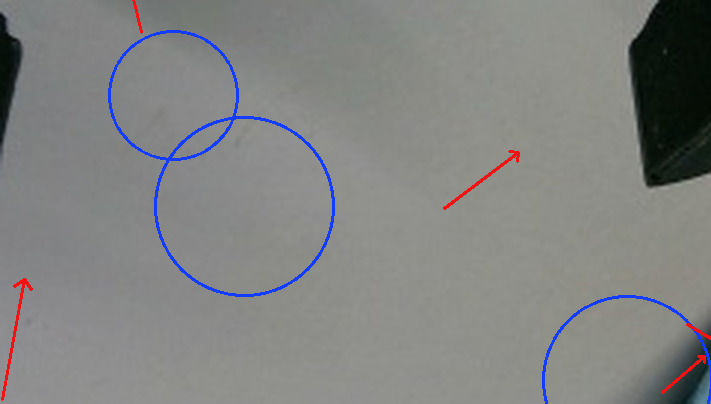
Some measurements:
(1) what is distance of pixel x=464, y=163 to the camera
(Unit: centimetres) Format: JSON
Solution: {"result_cm": 17.2}
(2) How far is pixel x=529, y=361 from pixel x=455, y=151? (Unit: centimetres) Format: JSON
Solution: {"result_cm": 9.9}
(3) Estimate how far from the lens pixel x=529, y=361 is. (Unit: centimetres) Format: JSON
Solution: {"result_cm": 22.8}
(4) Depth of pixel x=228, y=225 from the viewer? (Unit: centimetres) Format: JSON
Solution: {"result_cm": 17.3}
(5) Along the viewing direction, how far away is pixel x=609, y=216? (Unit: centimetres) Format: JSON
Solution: {"result_cm": 19.2}
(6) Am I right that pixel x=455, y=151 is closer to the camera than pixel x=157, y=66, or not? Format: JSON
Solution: {"result": false}
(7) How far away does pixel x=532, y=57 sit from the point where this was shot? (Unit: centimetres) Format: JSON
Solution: {"result_cm": 15.6}
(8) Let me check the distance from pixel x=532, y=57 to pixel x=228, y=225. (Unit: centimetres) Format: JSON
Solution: {"result_cm": 9.0}
